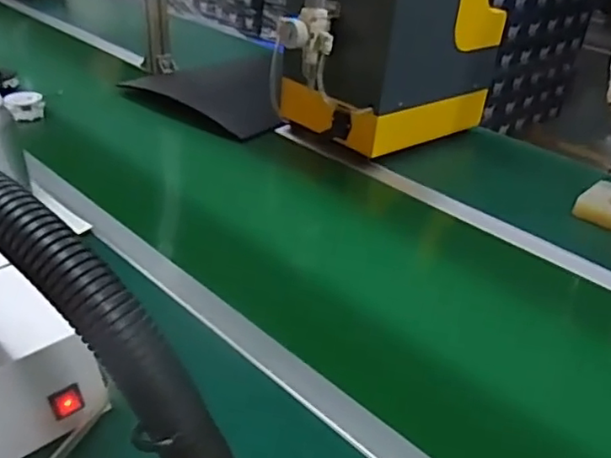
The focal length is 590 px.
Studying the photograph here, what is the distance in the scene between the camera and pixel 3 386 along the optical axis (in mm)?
455

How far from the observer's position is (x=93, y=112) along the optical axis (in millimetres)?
2552

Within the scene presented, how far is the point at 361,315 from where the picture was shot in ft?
3.573

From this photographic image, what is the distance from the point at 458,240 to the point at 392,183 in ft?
0.579

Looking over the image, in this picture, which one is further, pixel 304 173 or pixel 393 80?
pixel 304 173

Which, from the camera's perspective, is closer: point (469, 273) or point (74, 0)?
point (469, 273)

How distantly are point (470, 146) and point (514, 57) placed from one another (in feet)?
5.580

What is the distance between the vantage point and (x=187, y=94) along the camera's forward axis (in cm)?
126.4

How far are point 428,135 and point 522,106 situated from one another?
6.130ft

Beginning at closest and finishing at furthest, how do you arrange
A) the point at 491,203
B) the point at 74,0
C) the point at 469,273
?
the point at 491,203, the point at 469,273, the point at 74,0

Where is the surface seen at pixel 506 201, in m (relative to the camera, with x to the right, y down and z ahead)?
(0.323, -0.042, 0.952)

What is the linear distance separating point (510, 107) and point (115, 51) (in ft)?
5.563

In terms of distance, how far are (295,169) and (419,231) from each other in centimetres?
26.0

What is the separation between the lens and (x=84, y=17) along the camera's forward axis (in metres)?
2.278

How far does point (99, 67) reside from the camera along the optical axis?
2.434 m

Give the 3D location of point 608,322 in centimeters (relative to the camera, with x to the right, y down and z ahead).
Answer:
(49.5, 15.4, 94.1)

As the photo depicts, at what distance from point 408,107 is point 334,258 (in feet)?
0.985

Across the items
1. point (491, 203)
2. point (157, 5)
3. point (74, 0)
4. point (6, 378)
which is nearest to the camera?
point (6, 378)

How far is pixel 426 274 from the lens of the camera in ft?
3.554

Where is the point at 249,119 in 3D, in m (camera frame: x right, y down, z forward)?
(-0.107, -0.209, 1.185)

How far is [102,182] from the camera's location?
139.0 cm

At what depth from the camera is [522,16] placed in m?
2.487

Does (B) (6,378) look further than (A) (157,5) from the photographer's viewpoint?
No
